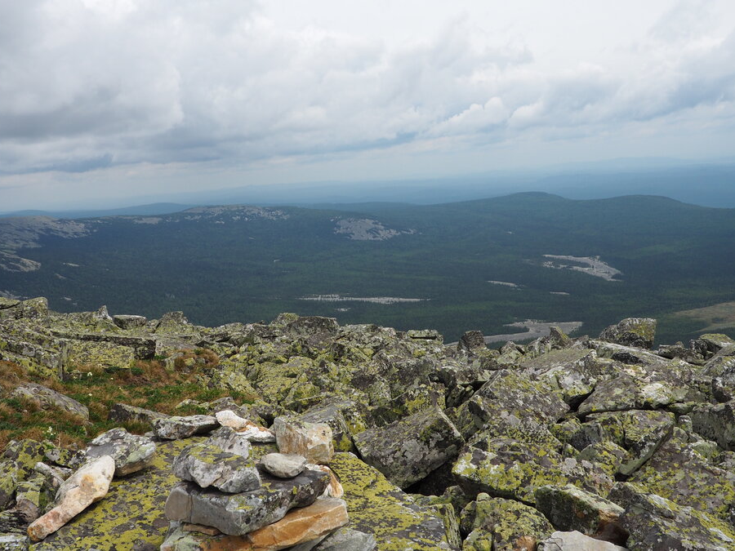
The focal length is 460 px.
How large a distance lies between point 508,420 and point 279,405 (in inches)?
496

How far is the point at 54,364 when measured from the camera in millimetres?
25644

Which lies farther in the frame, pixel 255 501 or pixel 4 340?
pixel 4 340

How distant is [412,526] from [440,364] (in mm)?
17488

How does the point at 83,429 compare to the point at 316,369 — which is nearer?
the point at 83,429

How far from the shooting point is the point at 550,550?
9086 millimetres

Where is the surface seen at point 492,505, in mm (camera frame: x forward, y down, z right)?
(11249, 5607, 3019)

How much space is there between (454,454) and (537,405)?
5.15 meters

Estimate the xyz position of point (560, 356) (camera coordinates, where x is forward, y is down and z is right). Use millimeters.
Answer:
(30033, 5262, 12474)

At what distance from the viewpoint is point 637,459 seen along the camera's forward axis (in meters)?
14.2

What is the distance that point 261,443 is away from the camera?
10699 mm

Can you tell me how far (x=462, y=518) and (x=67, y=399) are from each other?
1740 cm

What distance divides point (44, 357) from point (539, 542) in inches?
1051

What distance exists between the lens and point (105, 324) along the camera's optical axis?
153ft

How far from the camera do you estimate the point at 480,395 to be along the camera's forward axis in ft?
59.2

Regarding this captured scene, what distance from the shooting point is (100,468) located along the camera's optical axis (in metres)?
9.97

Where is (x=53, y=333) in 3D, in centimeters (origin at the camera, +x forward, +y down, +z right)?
(3297, 423, -2272)

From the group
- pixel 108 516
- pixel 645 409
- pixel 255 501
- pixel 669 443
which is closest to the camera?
pixel 255 501

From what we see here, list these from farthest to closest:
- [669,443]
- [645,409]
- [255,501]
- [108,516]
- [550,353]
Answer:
1. [550,353]
2. [645,409]
3. [669,443]
4. [108,516]
5. [255,501]

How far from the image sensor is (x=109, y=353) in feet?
101

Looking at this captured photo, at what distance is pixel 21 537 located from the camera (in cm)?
875

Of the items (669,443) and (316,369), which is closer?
(669,443)

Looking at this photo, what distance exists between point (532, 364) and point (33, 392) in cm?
2650
